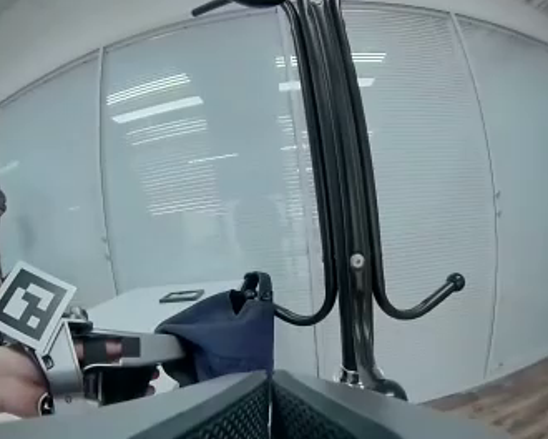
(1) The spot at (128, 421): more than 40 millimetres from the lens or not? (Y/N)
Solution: Y
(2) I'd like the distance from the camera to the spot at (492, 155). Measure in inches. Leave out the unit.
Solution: 43
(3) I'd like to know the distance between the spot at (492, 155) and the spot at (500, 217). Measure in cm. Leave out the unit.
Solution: 33
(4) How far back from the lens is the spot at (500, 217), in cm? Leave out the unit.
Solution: 108
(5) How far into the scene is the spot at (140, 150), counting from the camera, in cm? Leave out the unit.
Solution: 116
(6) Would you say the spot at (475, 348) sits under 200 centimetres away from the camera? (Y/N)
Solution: Y
